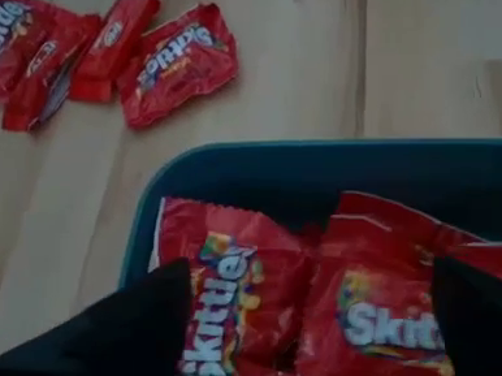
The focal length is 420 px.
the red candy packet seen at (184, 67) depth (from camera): 24 cm
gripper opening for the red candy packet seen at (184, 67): 7 cm
